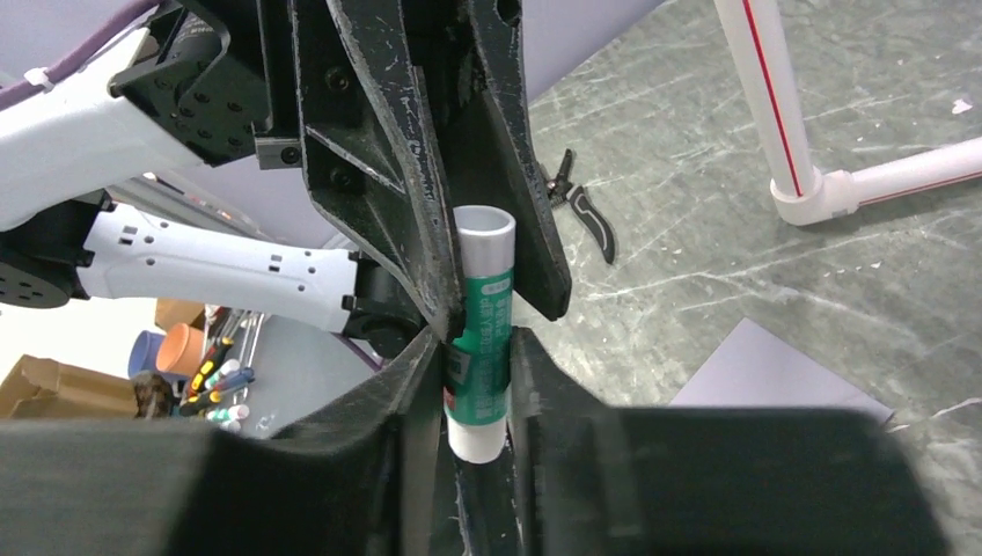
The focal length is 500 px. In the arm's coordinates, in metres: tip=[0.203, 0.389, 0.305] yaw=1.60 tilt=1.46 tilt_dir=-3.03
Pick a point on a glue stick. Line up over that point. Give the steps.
Glue stick: pixel (475, 381)
Spot straight below the gripper: (480, 338)
Gap right in the image ≈ 0.003 m
Gap up in the image ≈ -0.016 m
Image right, in the arm's axes = (cos(yaw), sin(yaw)) = (cos(1.60), sin(1.60)) = (-0.029, 1.000)
Image up, in the arm's axes = (-sin(yaw), cos(yaw)) = (-1.000, -0.029)
Move = gap right * image right + gap up * image up = 0.003 * (-0.029, 1.000) + (-0.016) * (-1.000, -0.029) = (0.016, 0.003) m
Goal = tip + move = (0.203, 0.389) + (0.016, 0.003) = (0.219, 0.392) m
Length of the move = sqrt(0.016^2 + 0.003^2) = 0.016 m
Lined up already (within 0.02 m)? 0.016 < 0.02, so yes
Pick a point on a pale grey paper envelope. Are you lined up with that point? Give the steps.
Pale grey paper envelope: pixel (759, 373)
Spot straight below the gripper: (480, 338)
Gap right in the image ≈ 0.039 m
Gap up in the image ≈ 0.072 m (as if seen from straight overhead; perspective puts the point's pixel below the landing spot)
Image right, in the arm's axes = (cos(yaw), sin(yaw)) = (cos(1.60), sin(1.60)) = (-0.029, 1.000)
Image up, in the arm's axes = (-sin(yaw), cos(yaw)) = (-1.000, -0.029)
Move = gap right * image right + gap up * image up = 0.039 * (-0.029, 1.000) + 0.072 * (-1.000, -0.029) = (-0.073, 0.037) m
Goal = tip + move = (0.203, 0.389) + (-0.073, 0.037) = (0.130, 0.426) m
Length of the move = sqrt((-0.073)^2 + 0.037^2) = 0.082 m
Lined up (within 0.02 m)? 0.082 >= 0.02, so no
